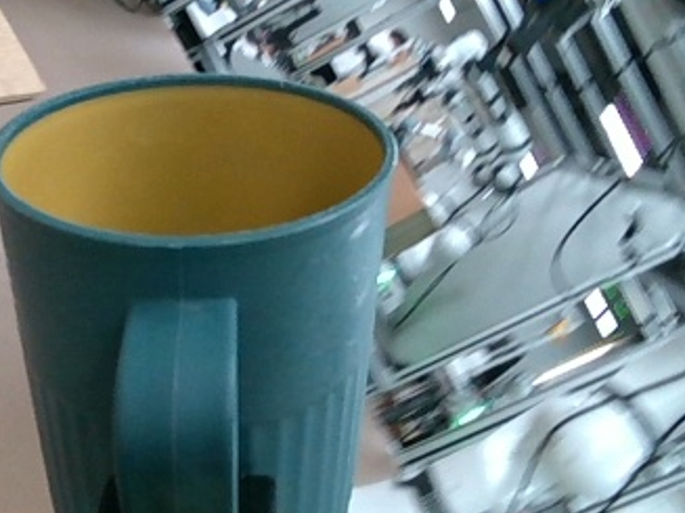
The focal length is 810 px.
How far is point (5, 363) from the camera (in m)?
0.570
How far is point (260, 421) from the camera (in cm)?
13.3
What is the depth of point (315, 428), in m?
0.140
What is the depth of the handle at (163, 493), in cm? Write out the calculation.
Real size ≈ 1.6 cm
Edges: (118, 493), (235, 493)
Size in the image = 235 - 118 = 117 px
Distance = focal length * real size / size in the image = 810 * 1.6 / 117 = 11.1 cm
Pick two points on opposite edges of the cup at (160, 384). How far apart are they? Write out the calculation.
Real size ≈ 6.2 cm
Edges: (33, 409), (368, 344)
Size in the image = sqrt((368 - 33)^2 + (409 - 344)^2) = 341 px
